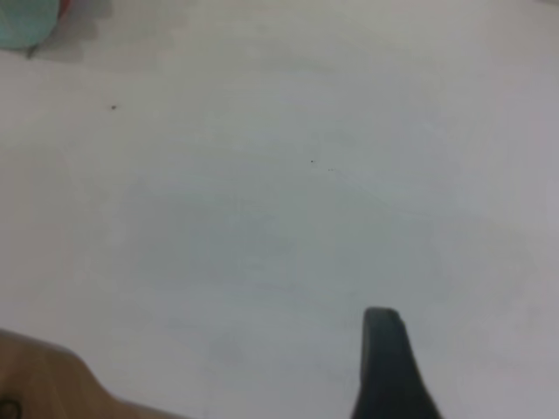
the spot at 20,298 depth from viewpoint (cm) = 44.4
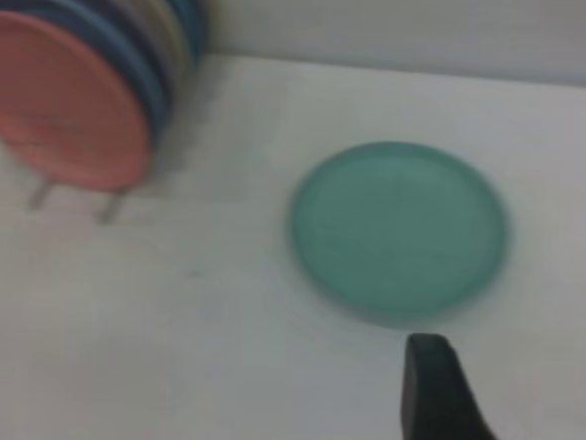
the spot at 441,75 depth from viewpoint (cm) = 72.3
